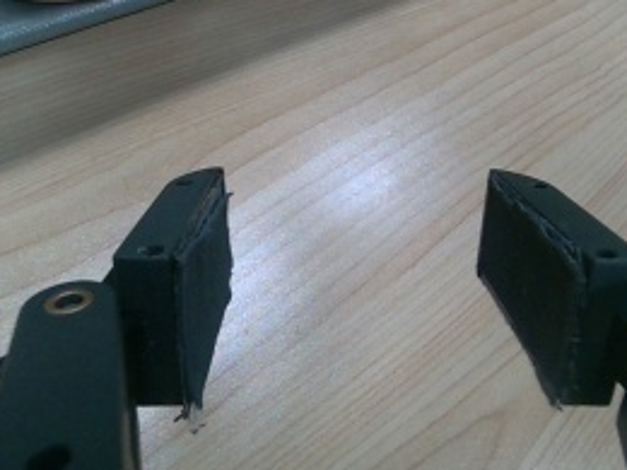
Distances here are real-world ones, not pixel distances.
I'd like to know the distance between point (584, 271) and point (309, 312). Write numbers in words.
one hundred two millimetres
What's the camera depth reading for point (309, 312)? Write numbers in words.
one hundred sixty-eight millimetres
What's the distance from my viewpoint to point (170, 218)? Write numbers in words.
ninety millimetres
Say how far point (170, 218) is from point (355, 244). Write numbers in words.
one hundred one millimetres
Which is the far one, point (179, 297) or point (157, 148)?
point (157, 148)
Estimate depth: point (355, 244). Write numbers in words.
one hundred eighty-three millimetres
